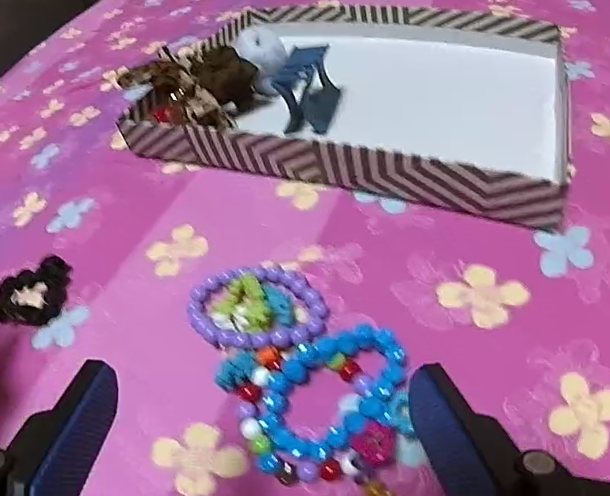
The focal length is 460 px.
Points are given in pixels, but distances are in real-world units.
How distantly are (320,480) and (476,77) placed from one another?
0.328 meters

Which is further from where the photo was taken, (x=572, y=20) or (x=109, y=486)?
(x=572, y=20)

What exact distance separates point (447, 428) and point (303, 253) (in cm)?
17.4

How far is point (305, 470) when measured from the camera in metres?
0.171

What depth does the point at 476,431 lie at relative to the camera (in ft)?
0.281

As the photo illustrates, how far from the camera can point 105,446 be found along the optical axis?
19.8 cm

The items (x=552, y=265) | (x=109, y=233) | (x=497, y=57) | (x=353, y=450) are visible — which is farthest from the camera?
(x=497, y=57)

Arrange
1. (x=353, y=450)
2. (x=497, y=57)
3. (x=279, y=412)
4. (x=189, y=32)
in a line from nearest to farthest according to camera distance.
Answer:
(x=353, y=450) < (x=279, y=412) < (x=497, y=57) < (x=189, y=32)

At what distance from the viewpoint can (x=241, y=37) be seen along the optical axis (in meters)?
0.379

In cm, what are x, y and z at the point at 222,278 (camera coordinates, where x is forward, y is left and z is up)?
(25.0, 4.6, -1.7)

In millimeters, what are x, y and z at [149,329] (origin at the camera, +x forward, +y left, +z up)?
(244, 87, -46)

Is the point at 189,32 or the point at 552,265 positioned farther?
the point at 189,32

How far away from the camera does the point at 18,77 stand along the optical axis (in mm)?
663

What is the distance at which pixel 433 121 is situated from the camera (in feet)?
1.042

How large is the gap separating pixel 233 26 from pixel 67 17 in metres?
1.259

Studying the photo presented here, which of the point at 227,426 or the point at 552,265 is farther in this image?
the point at 552,265

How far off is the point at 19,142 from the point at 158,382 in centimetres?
41.0

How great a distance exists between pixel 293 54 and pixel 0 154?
38.2 centimetres

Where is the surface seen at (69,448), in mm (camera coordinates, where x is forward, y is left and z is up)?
(79, 48, -42)

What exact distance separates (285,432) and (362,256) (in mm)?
106

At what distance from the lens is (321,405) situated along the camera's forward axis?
0.648ft

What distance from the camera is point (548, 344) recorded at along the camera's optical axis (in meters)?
0.193

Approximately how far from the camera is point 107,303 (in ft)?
0.863
